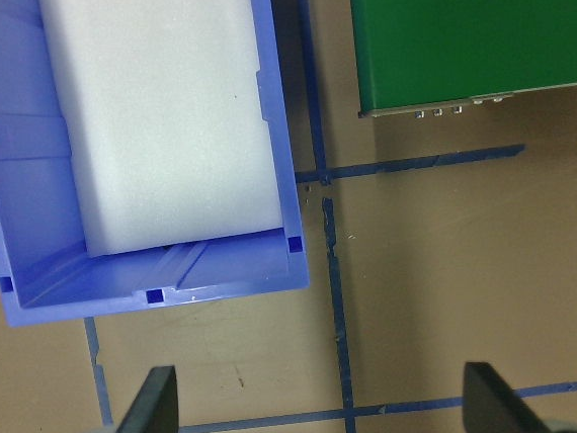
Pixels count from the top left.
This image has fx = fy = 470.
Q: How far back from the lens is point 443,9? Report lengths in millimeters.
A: I'd estimate 337 millimeters.
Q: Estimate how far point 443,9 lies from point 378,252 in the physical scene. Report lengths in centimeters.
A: About 21.3 centimeters, straight-line.
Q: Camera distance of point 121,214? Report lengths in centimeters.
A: Somewhere near 39.8 centimeters.
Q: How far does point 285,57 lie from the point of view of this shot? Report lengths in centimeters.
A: The depth is 41.1 centimeters.
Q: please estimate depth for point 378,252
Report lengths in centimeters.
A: 44.1 centimeters, roughly.
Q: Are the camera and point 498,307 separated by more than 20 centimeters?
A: yes
